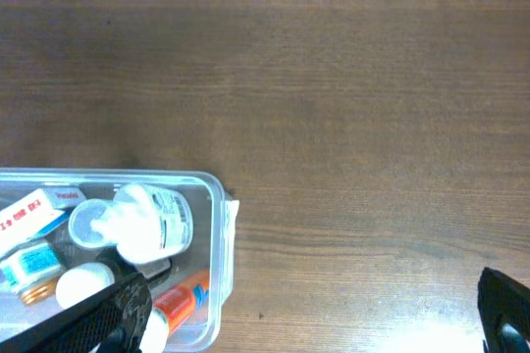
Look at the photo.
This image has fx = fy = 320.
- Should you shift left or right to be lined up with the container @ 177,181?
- left
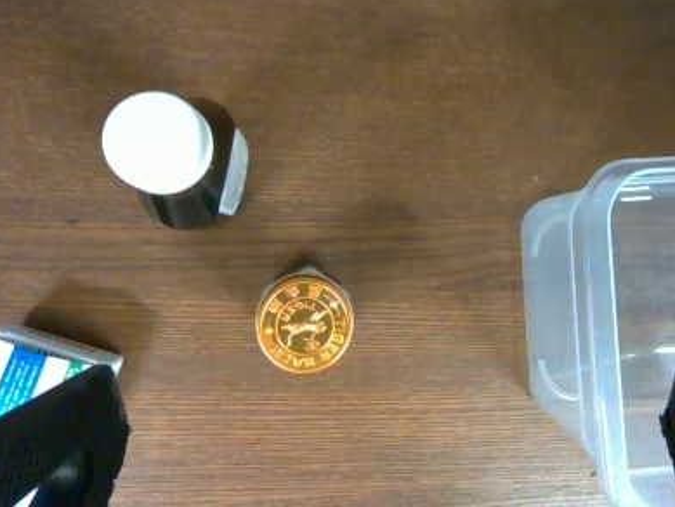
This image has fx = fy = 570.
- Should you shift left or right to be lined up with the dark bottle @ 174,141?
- left
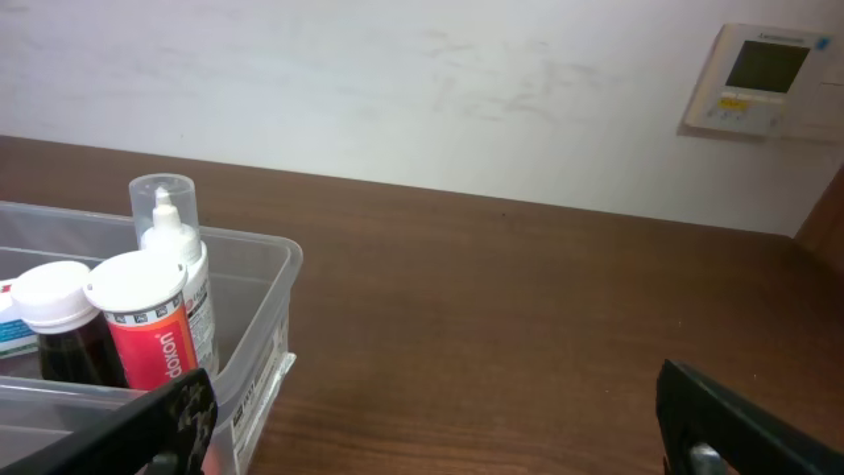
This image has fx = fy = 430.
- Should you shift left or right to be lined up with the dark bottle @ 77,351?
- left
